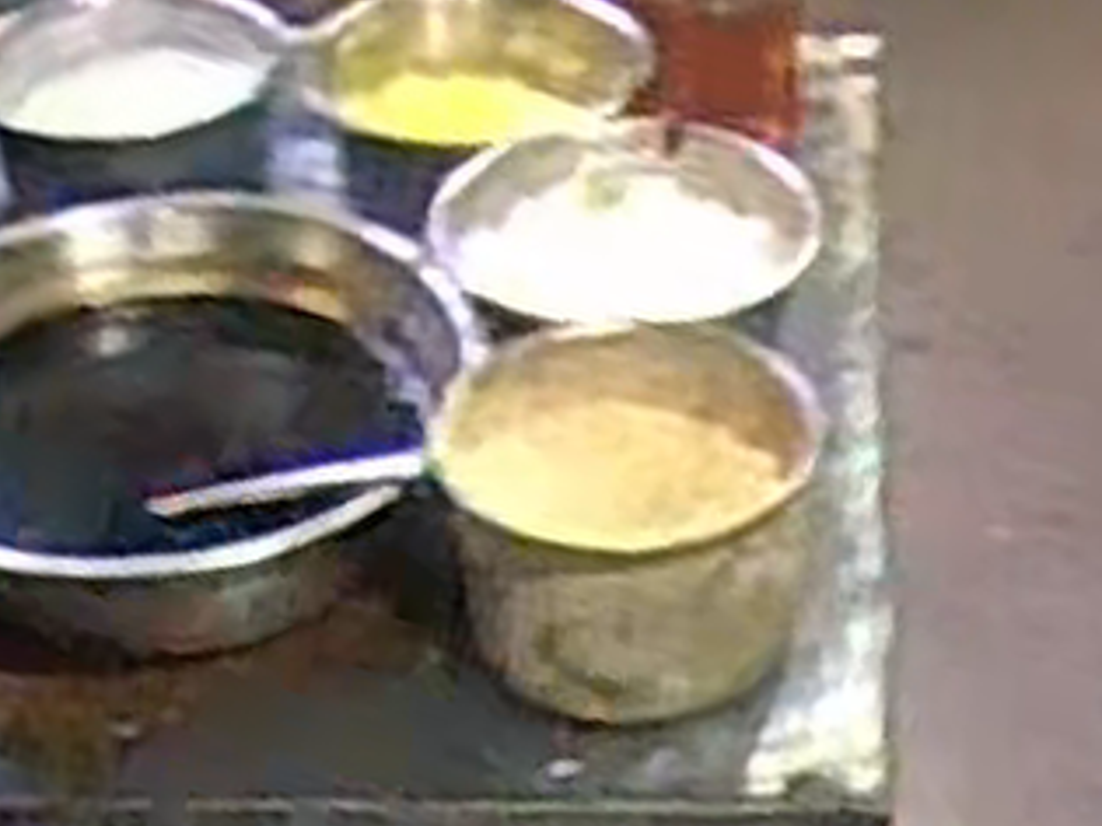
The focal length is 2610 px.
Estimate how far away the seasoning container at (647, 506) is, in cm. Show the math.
Edge pixels: (632, 327), (632, 732)
Real span ≈ 13.3 cm
Apparent span = 732 - 327 = 405 px
Distance from the camera = focal length * real span / apparent span = 2610 * 13.3 / 405 = 85.7 cm
